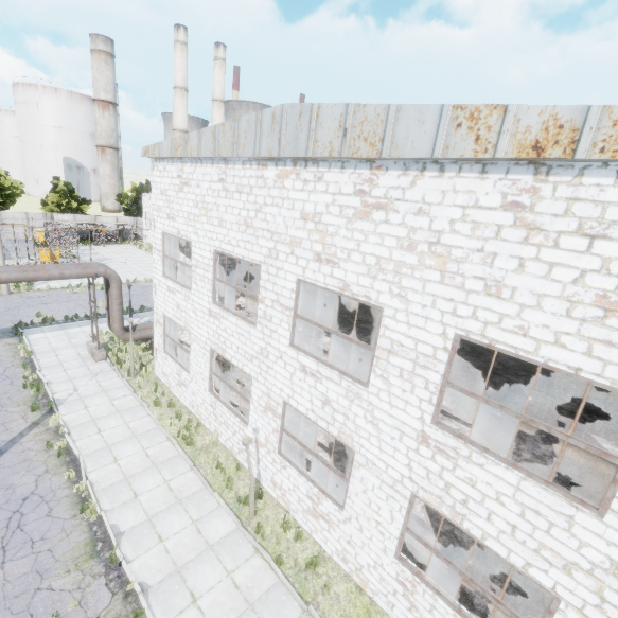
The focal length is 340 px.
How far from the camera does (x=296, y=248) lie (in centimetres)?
942

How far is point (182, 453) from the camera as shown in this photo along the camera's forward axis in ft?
42.9

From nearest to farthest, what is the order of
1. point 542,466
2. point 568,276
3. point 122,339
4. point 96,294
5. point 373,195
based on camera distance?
point 568,276, point 373,195, point 542,466, point 122,339, point 96,294

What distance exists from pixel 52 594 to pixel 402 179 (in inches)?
508

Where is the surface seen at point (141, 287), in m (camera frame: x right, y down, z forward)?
(-16.37, -2.10, 32.55)

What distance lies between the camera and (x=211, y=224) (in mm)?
12289

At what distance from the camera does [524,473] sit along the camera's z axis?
6.27m

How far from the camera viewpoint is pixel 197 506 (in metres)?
11.2

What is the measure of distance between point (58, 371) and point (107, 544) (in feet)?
36.9

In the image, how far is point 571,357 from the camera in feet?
18.1

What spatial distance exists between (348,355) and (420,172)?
24.4 ft

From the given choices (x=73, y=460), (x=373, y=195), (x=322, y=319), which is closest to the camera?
(x=373, y=195)

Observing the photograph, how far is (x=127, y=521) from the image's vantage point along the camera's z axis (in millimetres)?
10334

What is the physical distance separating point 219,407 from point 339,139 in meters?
10.9

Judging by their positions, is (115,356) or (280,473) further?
(115,356)

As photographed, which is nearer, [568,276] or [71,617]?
[568,276]

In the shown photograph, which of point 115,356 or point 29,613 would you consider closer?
point 29,613

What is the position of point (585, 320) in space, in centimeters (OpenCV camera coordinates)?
(422, 17, 532)

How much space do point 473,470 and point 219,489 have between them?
8.76 m

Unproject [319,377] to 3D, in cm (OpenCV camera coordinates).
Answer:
(28, 192, 952)

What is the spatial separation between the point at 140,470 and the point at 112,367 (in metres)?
8.08

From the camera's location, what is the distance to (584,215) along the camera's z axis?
16.9 ft

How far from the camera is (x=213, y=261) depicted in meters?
12.6
